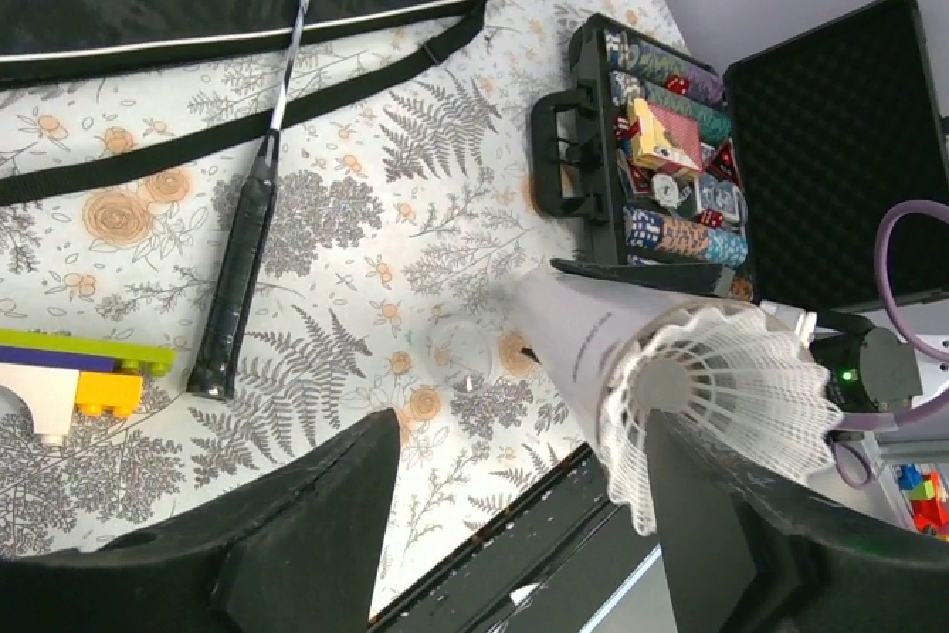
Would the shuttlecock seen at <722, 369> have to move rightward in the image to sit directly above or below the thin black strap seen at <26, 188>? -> no
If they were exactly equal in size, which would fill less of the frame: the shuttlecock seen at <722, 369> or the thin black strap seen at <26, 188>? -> the thin black strap
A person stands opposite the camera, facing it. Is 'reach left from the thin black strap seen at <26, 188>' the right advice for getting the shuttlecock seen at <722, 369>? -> yes
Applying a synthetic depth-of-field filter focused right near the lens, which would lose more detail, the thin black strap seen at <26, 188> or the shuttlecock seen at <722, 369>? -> the thin black strap
